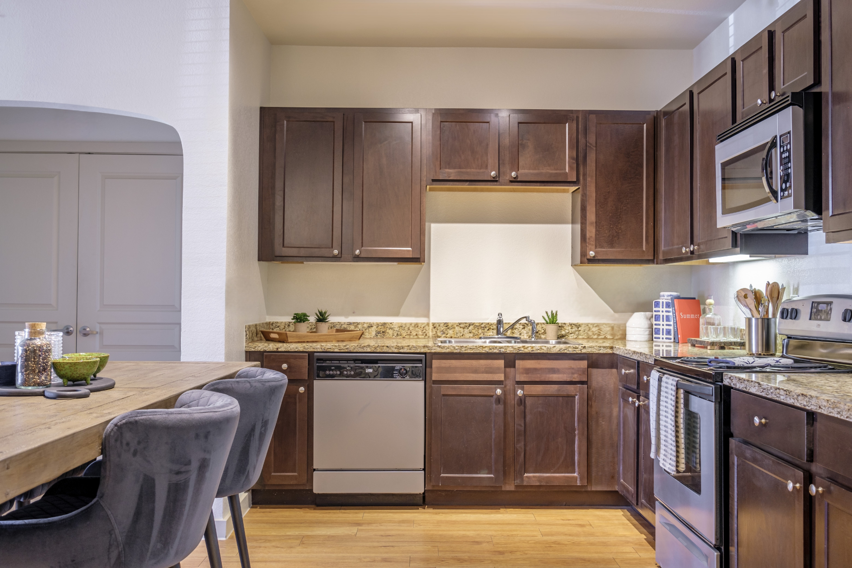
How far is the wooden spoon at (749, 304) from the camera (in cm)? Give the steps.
Opposite edges: (742, 288), (751, 317)
Actual size parallel to the image plane: about 13.9 cm
Size in the image = sqrt((751 - 742)^2 + (317 - 288)^2) = 30 px
Focal length: about 560 px
Distance = focal length * actual size / size in the image = 560 * 13.9 / 30 = 259.5 cm
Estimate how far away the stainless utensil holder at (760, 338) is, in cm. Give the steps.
Opposite edges: (760, 317), (761, 354)
Actual size parallel to the image plane: about 16.4 cm
Size in the image = sqrt((761 - 760)^2 + (354 - 317)^2) = 37 px
Distance = focal length * actual size / size in the image = 560 * 16.4 / 37 = 248.2 cm
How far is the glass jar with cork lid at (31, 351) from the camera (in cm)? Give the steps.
Opposite edges: (35, 322), (33, 388)
Actual size parallel to the image plane: about 18.0 cm
Size in the image = sqrt((35 - 33)^2 + (388 - 322)^2) = 66 px
Distance = focal length * actual size / size in the image = 560 * 18.0 / 66 = 152.7 cm
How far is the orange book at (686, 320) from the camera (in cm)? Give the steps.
Opposite edges: (684, 297), (687, 342)
Actual size parallel to the image plane: about 25.9 cm
Size in the image = sqrt((687 - 684)^2 + (342 - 297)^2) = 45 px
Distance = focal length * actual size / size in the image = 560 * 25.9 / 45 = 322.3 cm
